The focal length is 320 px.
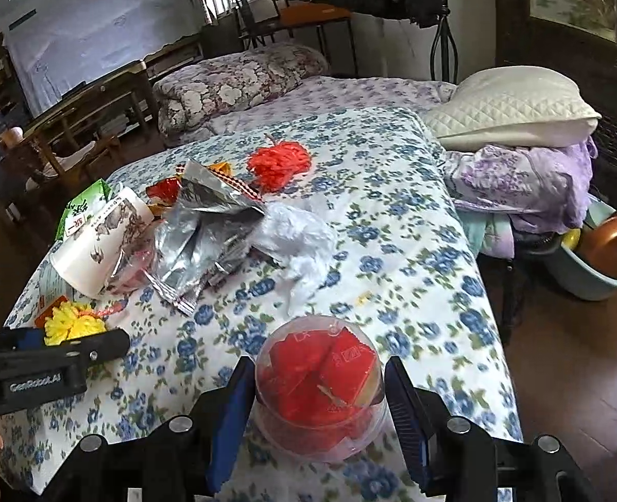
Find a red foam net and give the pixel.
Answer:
(279, 161)

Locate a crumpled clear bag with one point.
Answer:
[300, 243]

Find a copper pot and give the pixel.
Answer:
[603,253]

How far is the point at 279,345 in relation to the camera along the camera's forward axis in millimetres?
112

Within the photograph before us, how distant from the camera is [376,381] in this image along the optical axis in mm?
98

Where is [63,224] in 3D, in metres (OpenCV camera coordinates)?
(-0.258, -0.035, 0.261)

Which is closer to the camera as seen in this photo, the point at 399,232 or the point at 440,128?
the point at 399,232

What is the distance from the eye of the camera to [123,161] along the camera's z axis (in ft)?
4.66

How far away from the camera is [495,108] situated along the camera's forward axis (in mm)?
438

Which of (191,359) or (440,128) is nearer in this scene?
(191,359)

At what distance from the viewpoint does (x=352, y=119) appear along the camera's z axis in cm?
39.8

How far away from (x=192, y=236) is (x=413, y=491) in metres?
0.19

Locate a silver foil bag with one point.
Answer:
(202, 238)

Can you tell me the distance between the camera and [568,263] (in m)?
0.59

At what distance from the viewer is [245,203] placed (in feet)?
0.53

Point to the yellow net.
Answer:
(73, 323)

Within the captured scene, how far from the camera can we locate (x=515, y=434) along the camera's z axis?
104 mm

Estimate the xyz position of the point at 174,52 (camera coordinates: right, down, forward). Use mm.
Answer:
(-1456, -2202, 2750)

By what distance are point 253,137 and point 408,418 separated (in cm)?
40.7

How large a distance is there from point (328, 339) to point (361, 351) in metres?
0.01

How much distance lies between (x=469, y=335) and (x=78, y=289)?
25.5 centimetres

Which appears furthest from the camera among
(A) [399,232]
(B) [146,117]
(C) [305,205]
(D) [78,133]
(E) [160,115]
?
(B) [146,117]
